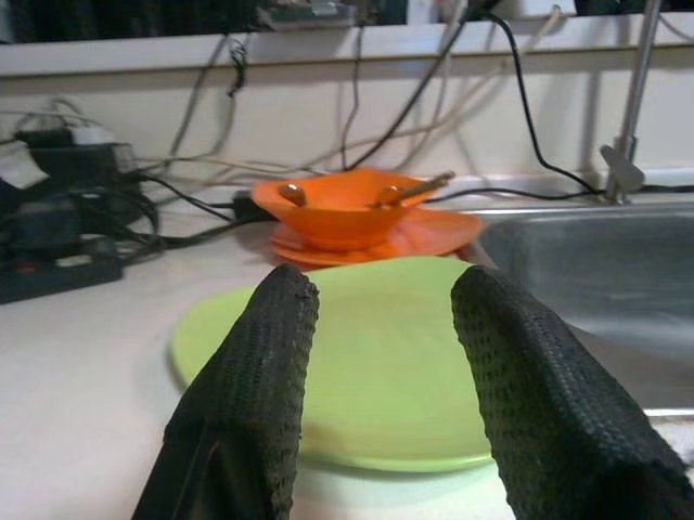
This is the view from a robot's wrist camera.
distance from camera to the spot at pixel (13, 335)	317 millimetres
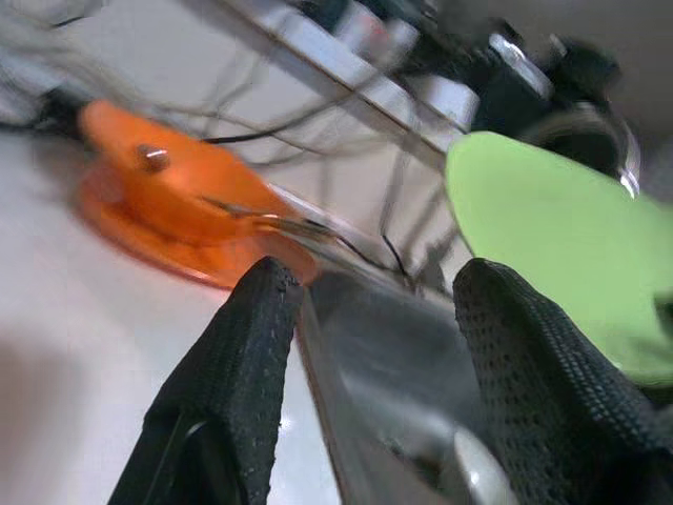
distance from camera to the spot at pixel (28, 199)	288 millimetres
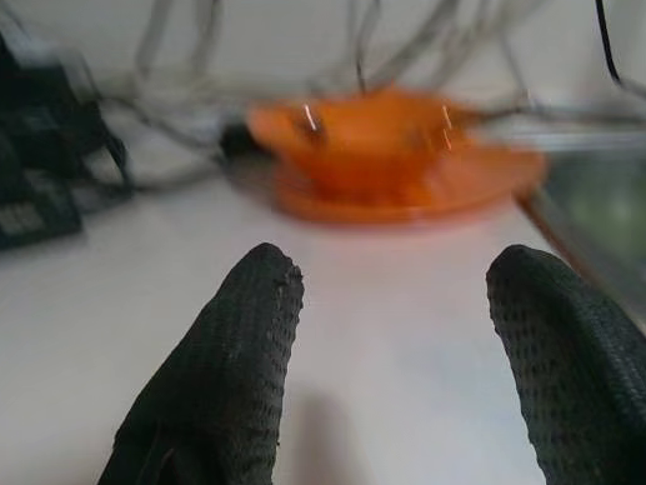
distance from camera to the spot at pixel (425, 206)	347 millimetres
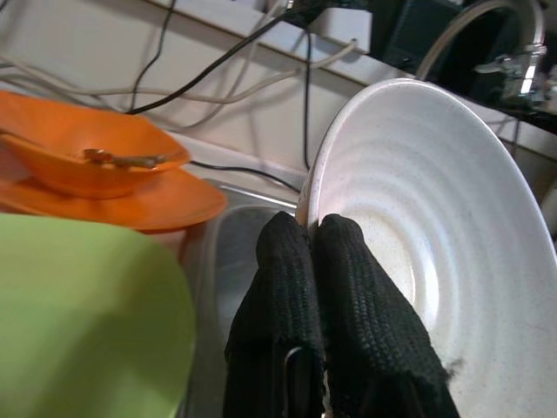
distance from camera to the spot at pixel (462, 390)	167 millimetres
